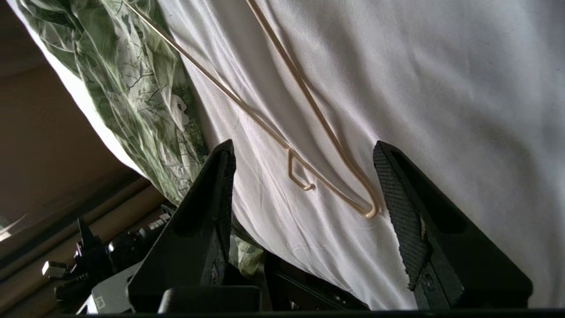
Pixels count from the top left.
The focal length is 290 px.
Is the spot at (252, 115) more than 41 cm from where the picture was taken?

no

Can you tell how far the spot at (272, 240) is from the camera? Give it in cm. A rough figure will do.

35 cm

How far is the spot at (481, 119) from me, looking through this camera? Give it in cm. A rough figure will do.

11 cm

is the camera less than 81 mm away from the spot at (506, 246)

no

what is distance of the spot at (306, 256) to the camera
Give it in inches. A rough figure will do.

11 in

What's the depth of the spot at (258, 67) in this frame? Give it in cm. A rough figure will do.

18 cm

